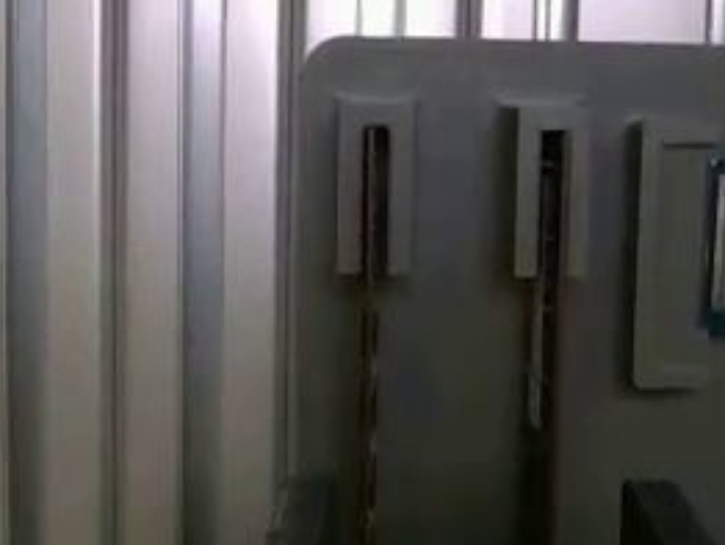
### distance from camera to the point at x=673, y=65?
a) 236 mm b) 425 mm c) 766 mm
a) 236 mm

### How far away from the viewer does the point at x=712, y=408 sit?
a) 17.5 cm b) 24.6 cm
b) 24.6 cm

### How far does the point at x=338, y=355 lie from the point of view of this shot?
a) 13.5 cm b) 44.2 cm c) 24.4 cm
c) 24.4 cm

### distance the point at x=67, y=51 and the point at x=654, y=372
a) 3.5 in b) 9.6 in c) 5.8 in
c) 5.8 in

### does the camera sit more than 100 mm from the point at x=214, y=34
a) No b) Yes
b) Yes

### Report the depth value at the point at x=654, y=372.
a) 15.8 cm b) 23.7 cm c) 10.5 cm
b) 23.7 cm

